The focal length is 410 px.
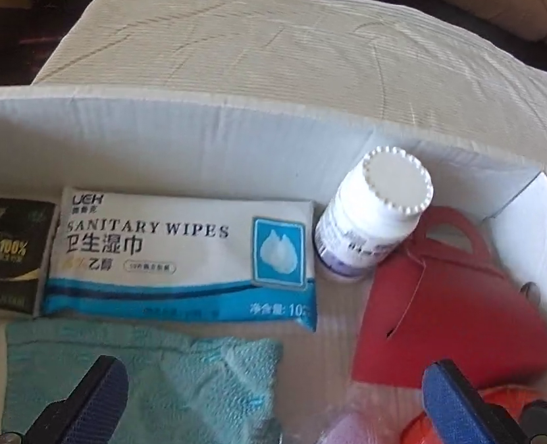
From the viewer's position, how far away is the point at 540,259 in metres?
0.231

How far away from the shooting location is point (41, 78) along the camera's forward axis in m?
0.309

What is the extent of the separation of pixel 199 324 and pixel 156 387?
4.5 cm

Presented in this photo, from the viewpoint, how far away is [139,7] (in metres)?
0.382

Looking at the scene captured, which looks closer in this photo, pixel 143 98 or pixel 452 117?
pixel 143 98

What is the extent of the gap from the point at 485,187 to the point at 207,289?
199 millimetres

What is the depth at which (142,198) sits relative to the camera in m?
0.238

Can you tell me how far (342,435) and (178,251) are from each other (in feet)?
0.455

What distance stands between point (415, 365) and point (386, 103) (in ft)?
0.877

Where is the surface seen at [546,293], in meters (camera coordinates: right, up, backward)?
(0.181, -0.045, -0.222)

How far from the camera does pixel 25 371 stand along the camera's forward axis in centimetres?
18.2

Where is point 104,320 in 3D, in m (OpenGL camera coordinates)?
(-0.097, -0.055, -0.213)

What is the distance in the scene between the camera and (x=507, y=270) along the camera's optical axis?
10.42 inches

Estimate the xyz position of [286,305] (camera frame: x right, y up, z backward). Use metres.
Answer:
(0.007, -0.047, -0.227)

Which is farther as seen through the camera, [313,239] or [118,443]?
[313,239]

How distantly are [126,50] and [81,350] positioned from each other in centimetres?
27.9

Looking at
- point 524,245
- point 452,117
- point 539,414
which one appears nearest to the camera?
point 539,414

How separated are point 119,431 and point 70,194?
147 millimetres

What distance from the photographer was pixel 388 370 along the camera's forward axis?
0.206 meters

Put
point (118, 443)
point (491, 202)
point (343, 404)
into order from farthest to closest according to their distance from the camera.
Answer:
point (491, 202)
point (343, 404)
point (118, 443)

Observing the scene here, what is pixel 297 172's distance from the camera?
0.241 metres

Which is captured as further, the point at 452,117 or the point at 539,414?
the point at 452,117

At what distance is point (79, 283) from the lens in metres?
0.212
